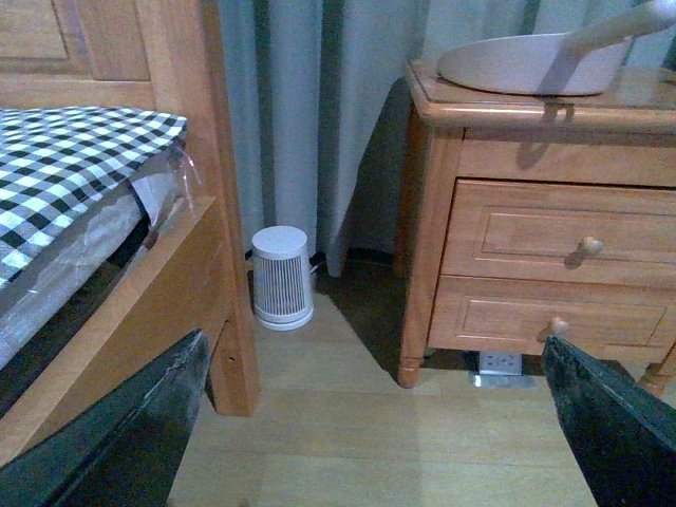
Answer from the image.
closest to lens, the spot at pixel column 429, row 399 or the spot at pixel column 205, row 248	the spot at pixel column 205, row 248
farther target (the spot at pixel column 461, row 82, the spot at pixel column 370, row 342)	the spot at pixel column 370, row 342
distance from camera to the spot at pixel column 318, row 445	26.7 inches
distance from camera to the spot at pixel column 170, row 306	14.3 inches
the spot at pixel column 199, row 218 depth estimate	17.1 inches
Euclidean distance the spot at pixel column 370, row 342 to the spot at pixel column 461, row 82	20.4 inches
